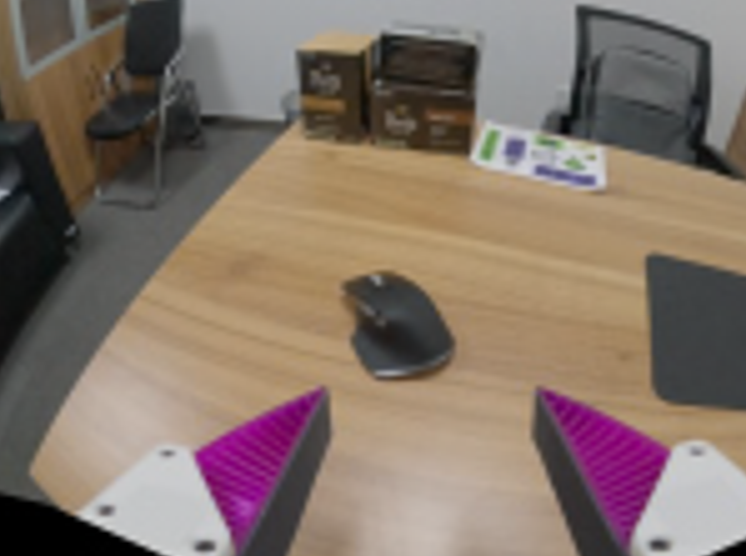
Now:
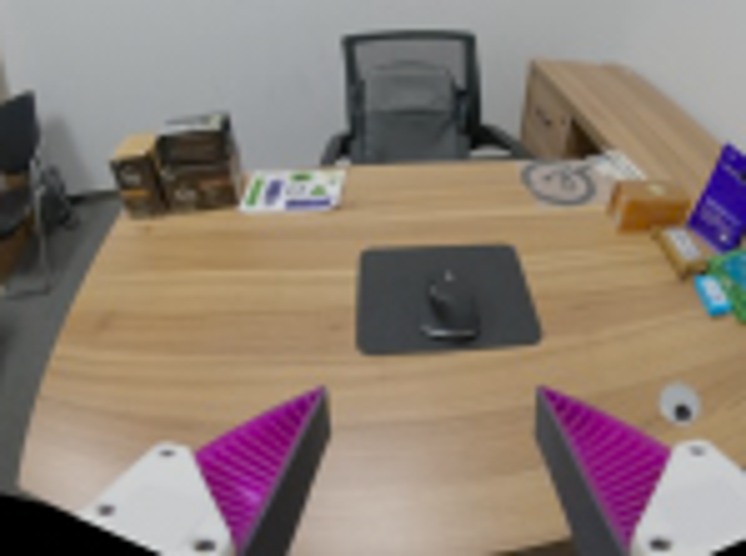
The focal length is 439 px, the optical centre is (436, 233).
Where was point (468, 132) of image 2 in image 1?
[694, 146]
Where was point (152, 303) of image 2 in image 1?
[332, 256]
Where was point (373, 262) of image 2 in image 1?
[659, 274]
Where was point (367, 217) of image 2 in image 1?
[641, 213]
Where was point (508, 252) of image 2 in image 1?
out of view
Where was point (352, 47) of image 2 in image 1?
[587, 20]
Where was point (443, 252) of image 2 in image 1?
[732, 280]
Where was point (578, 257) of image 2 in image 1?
out of view
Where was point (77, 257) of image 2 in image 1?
[197, 180]
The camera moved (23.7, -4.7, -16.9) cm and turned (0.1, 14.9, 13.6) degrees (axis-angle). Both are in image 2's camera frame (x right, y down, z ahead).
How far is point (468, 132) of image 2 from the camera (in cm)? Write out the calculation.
Same point in image 1: (694, 146)
Lens distortion: too large to triangulate
Depth by eye ~ 133.7 cm
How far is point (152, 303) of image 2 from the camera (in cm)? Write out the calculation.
Same point in image 1: (332, 256)
Lens distortion: too large to triangulate
Depth by eye ~ 58.7 cm
